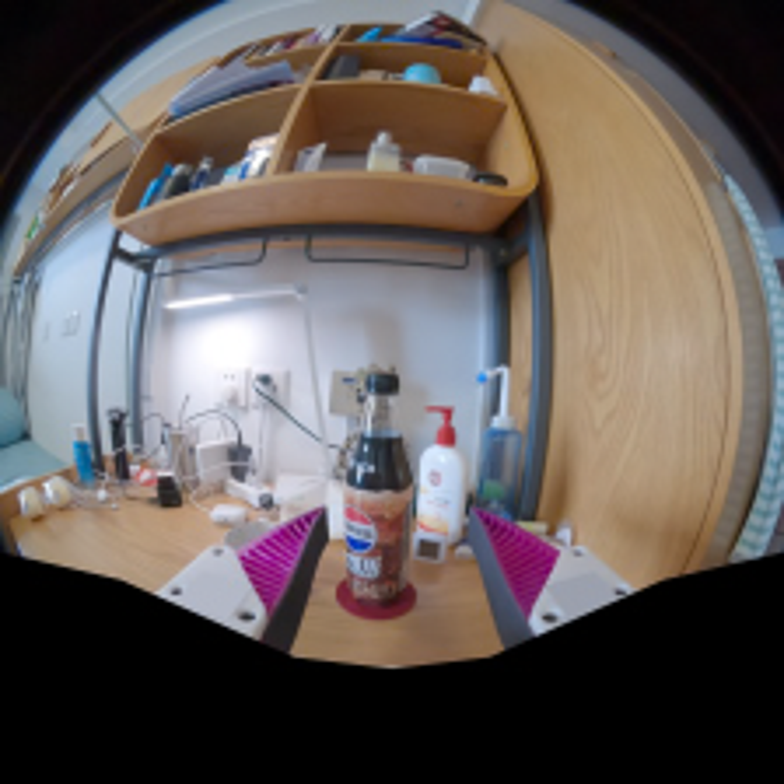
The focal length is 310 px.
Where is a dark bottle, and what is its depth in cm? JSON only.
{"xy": [379, 484], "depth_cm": 23.9}
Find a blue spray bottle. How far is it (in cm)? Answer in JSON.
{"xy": [502, 442], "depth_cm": 48.1}
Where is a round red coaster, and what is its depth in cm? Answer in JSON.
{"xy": [407, 600], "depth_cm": 27.8}
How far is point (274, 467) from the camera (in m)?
0.63
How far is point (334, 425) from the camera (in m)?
0.63
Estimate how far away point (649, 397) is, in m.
0.23
